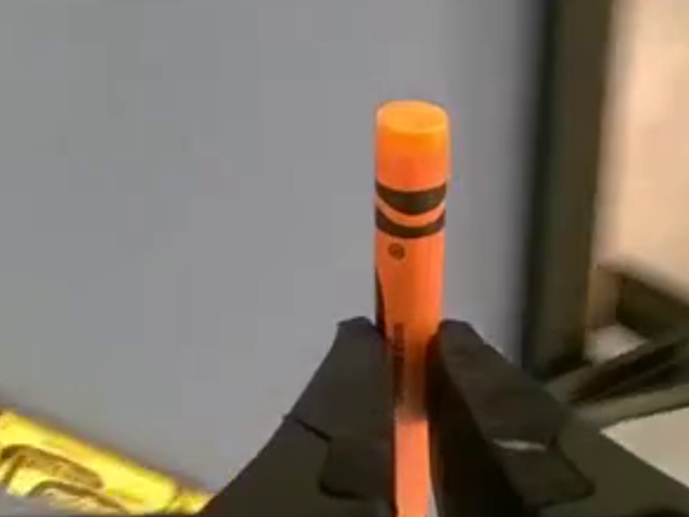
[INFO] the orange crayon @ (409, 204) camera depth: 8.7 cm
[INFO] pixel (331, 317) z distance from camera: 22.7 cm
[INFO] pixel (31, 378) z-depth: 20.3 cm
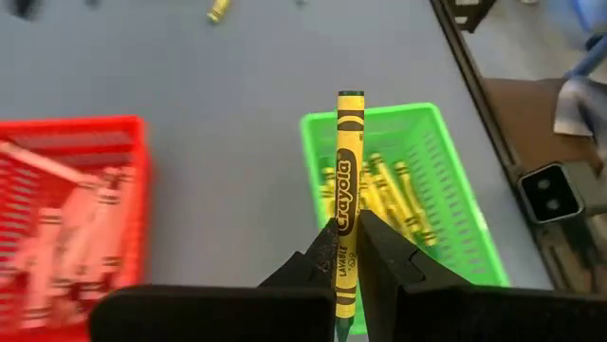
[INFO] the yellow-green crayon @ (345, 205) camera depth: 9.7 cm
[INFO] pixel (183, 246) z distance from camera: 24.3 cm
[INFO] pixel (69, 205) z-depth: 22.1 cm
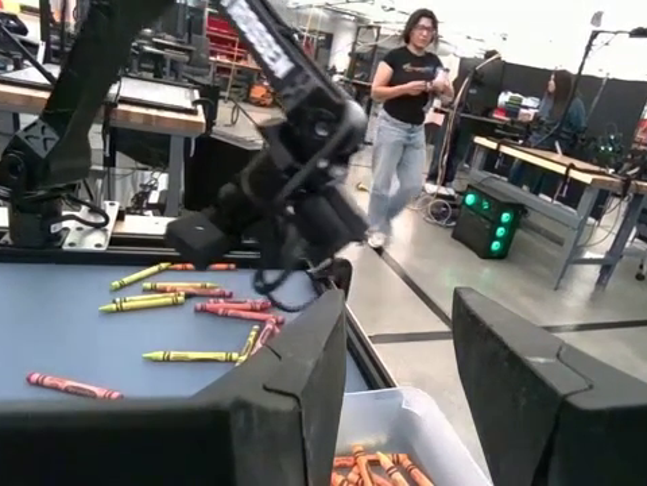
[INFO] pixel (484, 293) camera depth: 272.9 cm
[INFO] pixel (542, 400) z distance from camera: 6.0 cm
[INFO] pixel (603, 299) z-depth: 294.4 cm
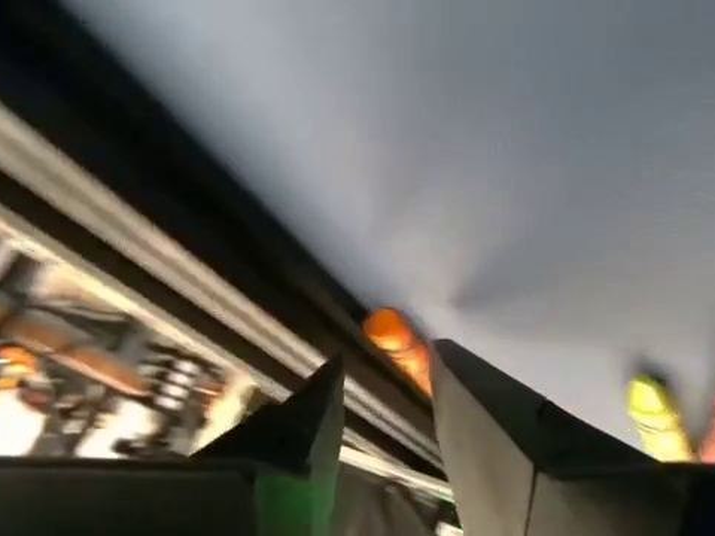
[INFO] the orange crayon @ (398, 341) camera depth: 12.3 cm
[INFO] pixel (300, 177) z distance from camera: 8.9 cm
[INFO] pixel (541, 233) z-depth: 7.7 cm
